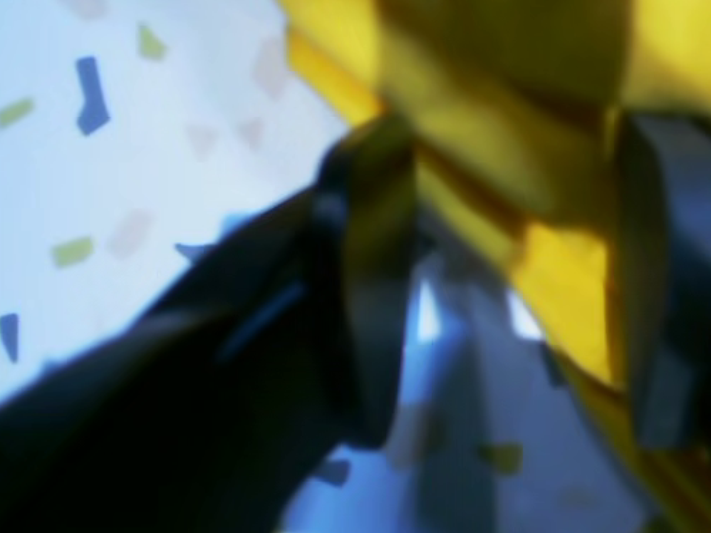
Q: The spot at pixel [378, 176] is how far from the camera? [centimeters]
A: Somewhere near 10.4 cm.
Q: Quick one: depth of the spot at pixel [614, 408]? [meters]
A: Somewhere near 0.121 m.
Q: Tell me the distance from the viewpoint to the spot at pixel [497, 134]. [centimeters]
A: Approximately 11.4 cm.
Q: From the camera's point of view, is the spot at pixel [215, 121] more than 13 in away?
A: No.
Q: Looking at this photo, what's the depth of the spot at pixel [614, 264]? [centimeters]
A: Roughly 11.2 cm.
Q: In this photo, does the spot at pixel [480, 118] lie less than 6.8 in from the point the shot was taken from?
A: Yes.
